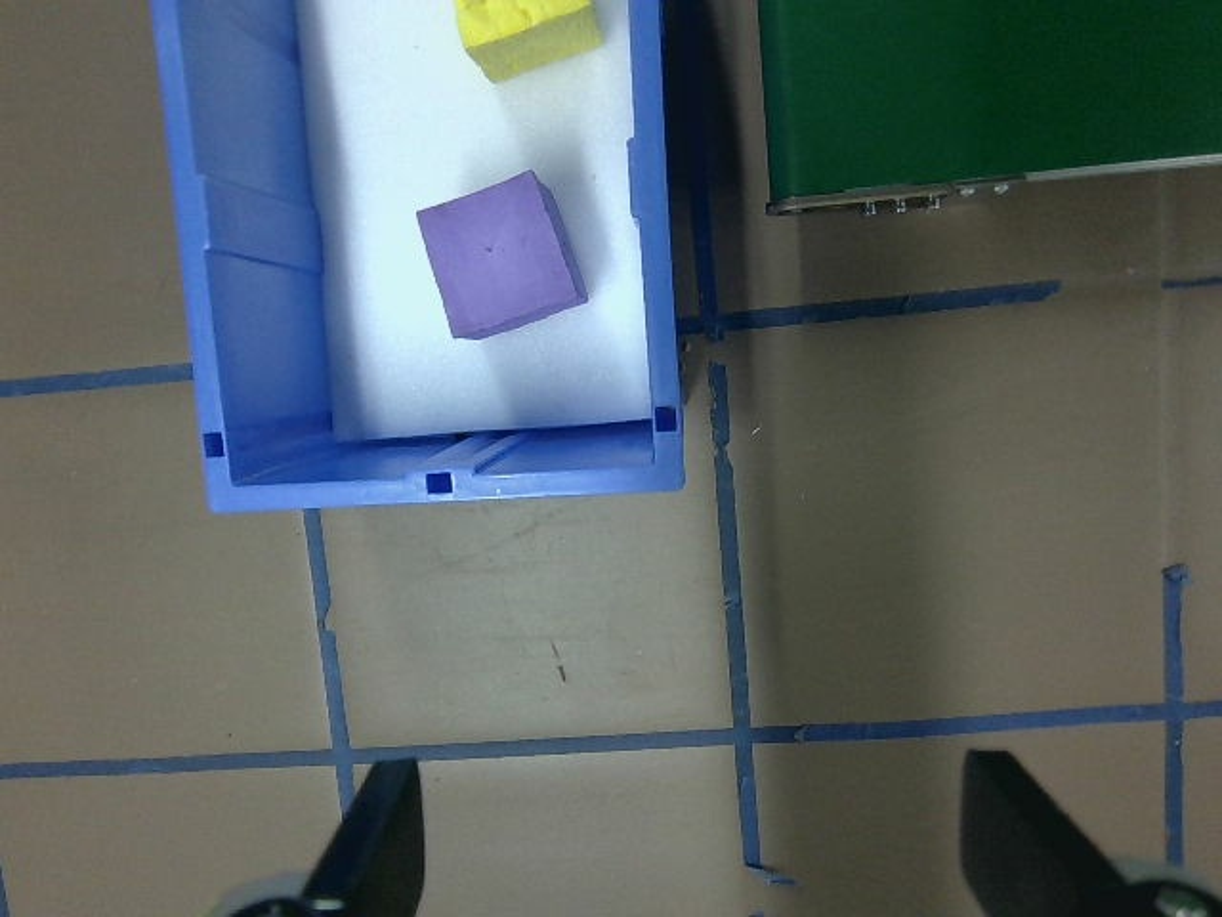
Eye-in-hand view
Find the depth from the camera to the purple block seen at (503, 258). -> around 0.397 metres
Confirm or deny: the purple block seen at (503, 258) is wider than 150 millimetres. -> no
